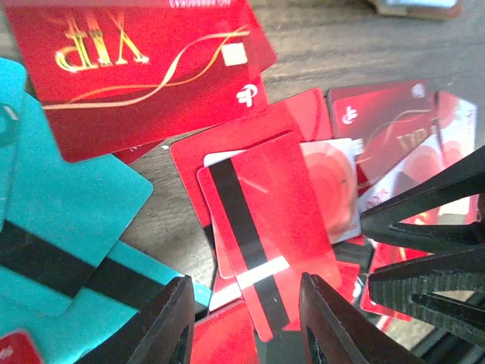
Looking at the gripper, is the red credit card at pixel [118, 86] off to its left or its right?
left

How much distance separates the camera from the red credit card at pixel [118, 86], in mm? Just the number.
105

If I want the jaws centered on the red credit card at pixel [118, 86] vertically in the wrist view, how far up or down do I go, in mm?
up: 59

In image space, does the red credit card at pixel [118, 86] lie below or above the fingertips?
above

